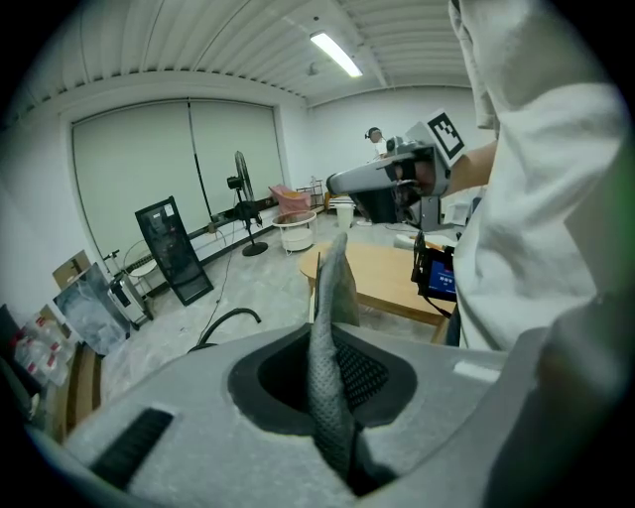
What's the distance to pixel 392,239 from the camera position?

209 cm.

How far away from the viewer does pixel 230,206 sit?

244 cm.

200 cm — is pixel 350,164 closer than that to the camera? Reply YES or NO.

NO.

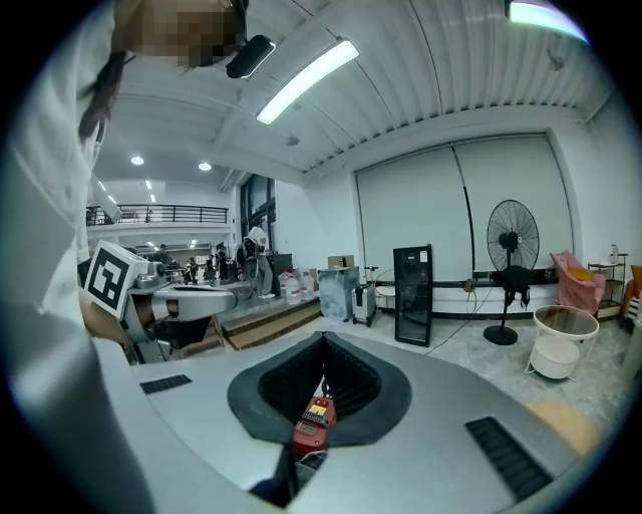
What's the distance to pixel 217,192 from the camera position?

652 cm.

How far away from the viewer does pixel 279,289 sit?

303 cm.

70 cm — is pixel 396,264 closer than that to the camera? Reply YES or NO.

NO.

